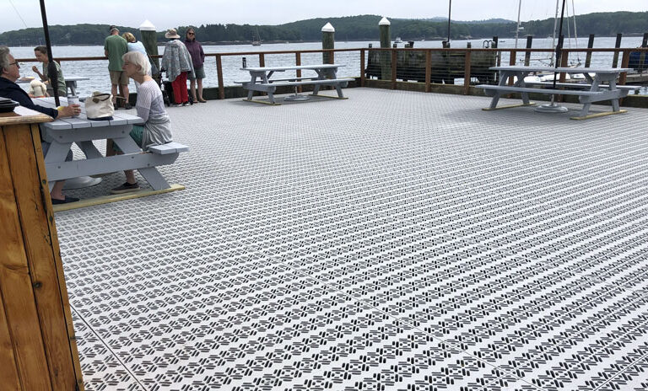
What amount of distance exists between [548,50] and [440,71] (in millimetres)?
6032

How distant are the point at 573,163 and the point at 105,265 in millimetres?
4313

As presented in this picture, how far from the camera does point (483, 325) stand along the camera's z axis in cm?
240

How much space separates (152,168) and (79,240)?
120cm

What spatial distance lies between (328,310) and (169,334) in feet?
2.38

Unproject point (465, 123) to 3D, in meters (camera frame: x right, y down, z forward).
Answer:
(2.01, -1.03, 7.78)

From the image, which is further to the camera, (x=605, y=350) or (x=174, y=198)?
(x=174, y=198)

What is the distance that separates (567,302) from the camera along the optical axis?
8.51 ft

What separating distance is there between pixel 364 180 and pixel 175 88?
6935 millimetres

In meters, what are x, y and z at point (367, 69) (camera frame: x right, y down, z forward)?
(1.19, -3.46, 15.02)

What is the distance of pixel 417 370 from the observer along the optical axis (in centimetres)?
210

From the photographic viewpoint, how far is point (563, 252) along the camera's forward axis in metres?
3.17

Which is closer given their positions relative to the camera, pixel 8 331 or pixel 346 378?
pixel 8 331

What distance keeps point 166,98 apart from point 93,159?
6.89 m

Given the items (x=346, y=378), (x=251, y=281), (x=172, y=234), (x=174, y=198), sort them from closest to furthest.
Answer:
(x=346, y=378) < (x=251, y=281) < (x=172, y=234) < (x=174, y=198)

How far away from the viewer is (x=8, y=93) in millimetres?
3875

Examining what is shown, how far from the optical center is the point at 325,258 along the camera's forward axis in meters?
3.16

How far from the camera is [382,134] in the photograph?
6977mm

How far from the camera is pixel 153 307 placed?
263 cm

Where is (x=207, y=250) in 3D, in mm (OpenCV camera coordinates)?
(-706, 334, 3305)

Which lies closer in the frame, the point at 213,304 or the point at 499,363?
the point at 499,363

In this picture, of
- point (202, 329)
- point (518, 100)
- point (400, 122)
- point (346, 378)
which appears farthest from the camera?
point (518, 100)

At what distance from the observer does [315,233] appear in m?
3.55
